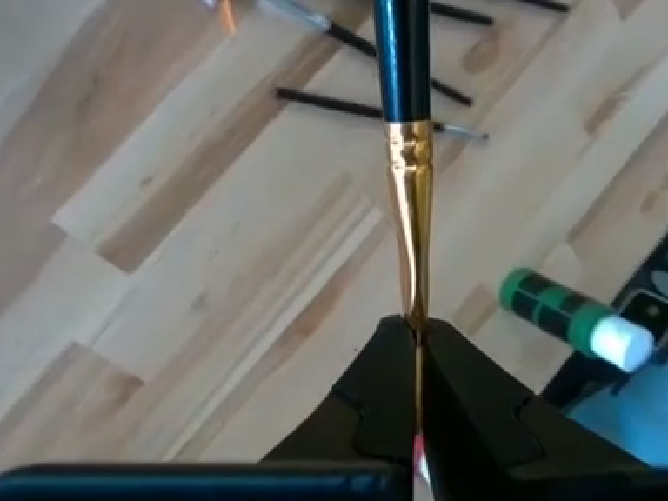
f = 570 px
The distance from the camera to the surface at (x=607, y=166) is 404 mm.
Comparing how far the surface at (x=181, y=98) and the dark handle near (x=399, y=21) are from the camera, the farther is the surface at (x=181, y=98).
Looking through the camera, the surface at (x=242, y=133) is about 277 mm away.
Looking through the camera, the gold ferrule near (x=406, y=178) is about 89 mm away.
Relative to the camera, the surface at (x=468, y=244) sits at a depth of 366 mm.
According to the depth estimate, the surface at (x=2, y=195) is 240 mm from the camera.
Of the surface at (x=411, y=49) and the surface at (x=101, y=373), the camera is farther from the surface at (x=101, y=373).
